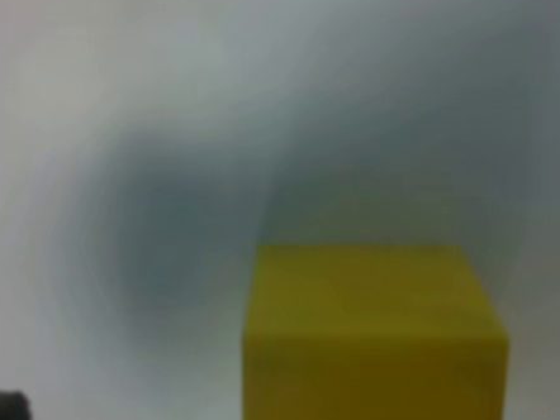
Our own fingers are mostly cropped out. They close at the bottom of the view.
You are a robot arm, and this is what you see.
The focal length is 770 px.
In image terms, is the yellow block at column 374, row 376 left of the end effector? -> no
